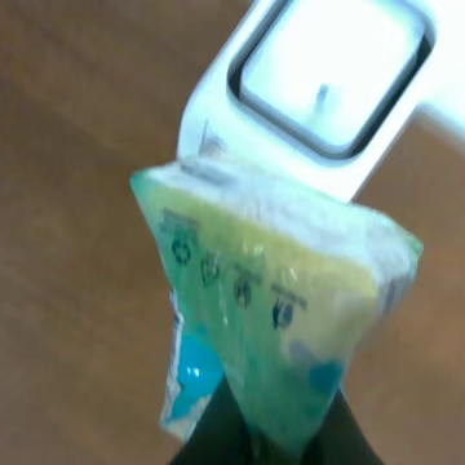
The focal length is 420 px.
the green packet lateral offset from the jaws - 0.1 inches to the right
hand-cam up/down offset from the tool axis to the green packet - 1.5 inches up
